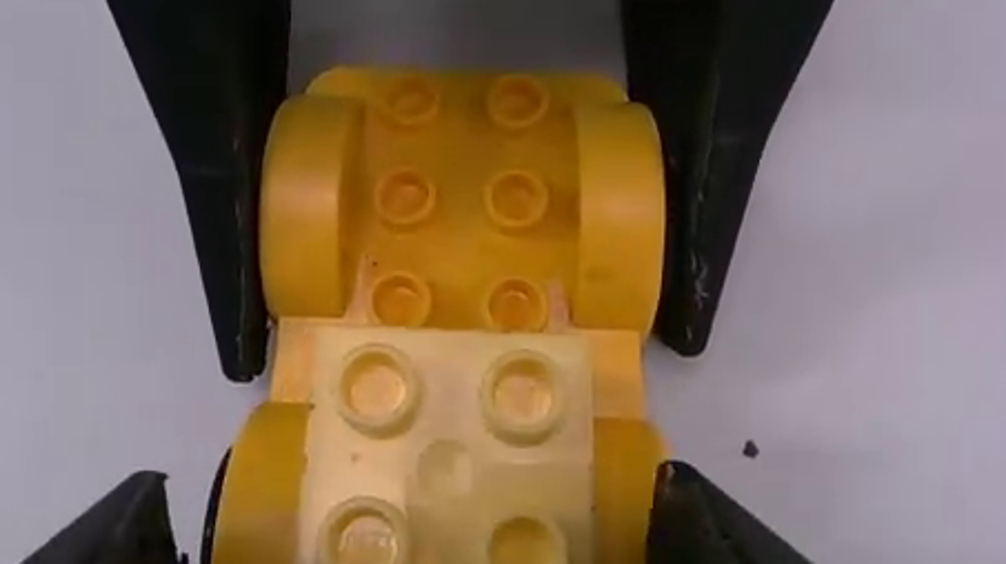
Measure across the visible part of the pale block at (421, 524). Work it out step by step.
Actual span ≈ 3.4 cm
Endpoints: (300, 524), (591, 524)
Span in the image = 591 − 300 = 291 px
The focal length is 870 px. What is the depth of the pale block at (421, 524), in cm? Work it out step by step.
Depth = focal length × actual span ÷ span in the image = 870 × 3.4 ÷ 291 = 10.2 cm
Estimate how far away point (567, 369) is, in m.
0.106
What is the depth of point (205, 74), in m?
0.110
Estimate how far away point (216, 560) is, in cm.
10.3
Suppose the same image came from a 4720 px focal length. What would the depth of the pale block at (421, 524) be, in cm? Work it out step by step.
Depth = focal length × actual span ÷ span in the image = 4720 × 3.4 ÷ 291 = 55.1 cm
